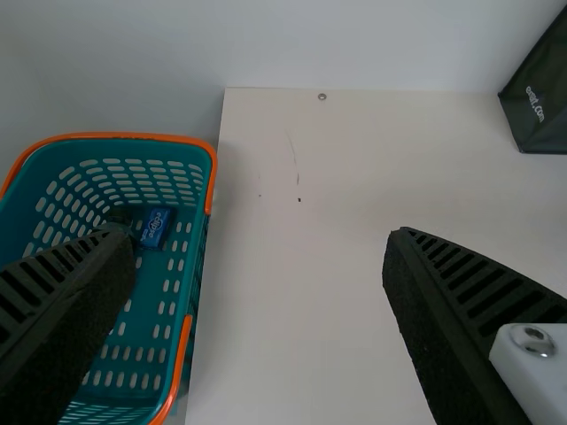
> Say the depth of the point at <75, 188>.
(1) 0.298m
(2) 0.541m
2
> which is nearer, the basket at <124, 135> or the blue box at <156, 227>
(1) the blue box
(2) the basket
2
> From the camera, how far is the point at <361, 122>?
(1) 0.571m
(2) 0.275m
1
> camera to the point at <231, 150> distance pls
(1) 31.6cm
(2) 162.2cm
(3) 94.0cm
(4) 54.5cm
4
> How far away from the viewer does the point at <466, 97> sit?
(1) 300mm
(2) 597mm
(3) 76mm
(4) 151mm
2
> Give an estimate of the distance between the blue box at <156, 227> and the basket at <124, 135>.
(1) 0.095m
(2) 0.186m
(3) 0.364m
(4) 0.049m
2
